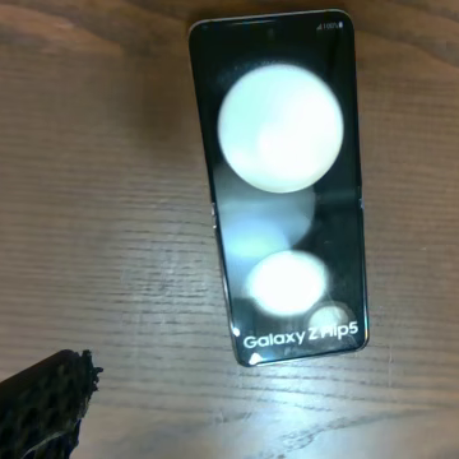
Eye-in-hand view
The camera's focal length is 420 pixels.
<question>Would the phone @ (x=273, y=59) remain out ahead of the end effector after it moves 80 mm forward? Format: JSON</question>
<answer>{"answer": true}</answer>
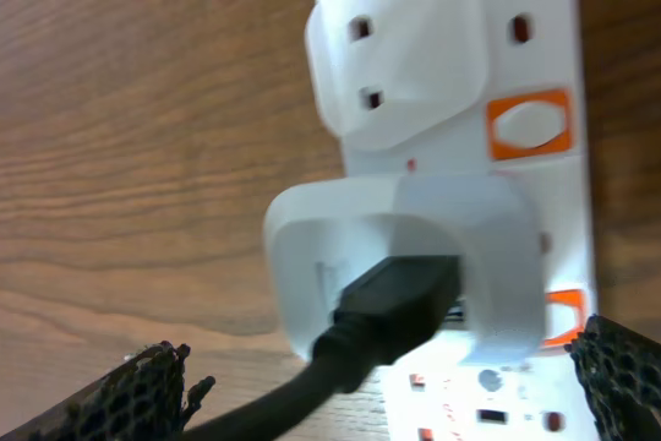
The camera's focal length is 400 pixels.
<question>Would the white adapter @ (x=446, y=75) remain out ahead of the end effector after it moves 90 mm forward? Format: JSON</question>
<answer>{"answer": false}</answer>
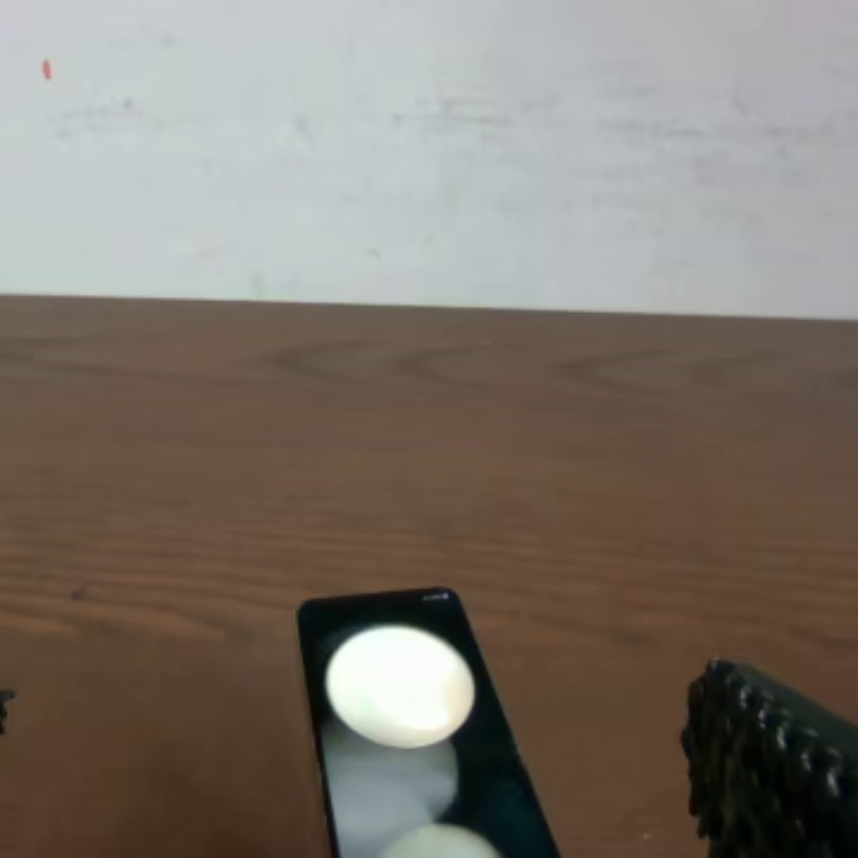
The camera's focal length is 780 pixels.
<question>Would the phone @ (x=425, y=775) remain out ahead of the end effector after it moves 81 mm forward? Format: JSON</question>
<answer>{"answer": true}</answer>
